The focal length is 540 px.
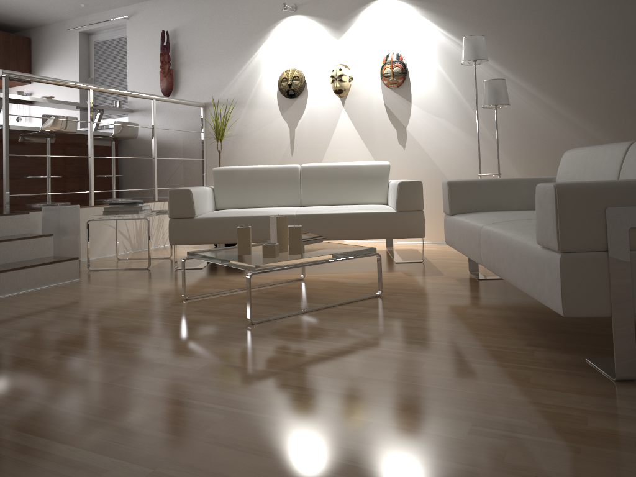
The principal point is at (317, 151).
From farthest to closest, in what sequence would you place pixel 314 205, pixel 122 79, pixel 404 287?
pixel 122 79, pixel 314 205, pixel 404 287

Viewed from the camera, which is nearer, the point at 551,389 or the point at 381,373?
the point at 551,389

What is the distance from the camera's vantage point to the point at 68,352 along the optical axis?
6.67 feet

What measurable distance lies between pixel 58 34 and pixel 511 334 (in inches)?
275

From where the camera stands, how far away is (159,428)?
137 cm

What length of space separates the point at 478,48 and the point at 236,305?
8.69 feet

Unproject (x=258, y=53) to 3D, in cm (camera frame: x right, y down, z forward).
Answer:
(-63, -103, 575)

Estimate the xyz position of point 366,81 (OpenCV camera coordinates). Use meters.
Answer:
(0.46, -0.66, 5.17)

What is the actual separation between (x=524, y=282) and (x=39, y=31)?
24.3ft

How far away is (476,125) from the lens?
15.4 feet

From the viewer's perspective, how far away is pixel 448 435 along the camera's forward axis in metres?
1.28

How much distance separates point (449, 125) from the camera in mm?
4800

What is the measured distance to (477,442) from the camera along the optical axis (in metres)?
1.25

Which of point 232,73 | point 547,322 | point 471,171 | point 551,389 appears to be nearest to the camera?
point 551,389

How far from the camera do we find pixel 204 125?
6.04 metres

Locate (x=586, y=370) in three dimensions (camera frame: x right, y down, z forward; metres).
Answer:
(0.82, 0.67, 1.67)

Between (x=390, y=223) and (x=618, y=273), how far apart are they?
2.17 meters

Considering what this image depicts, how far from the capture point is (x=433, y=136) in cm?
487

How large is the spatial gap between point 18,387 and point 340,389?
100cm

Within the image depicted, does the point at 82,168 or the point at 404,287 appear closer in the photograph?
the point at 404,287

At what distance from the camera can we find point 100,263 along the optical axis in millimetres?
4322

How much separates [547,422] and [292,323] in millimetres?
1205

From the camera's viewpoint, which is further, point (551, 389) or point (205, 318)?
point (205, 318)
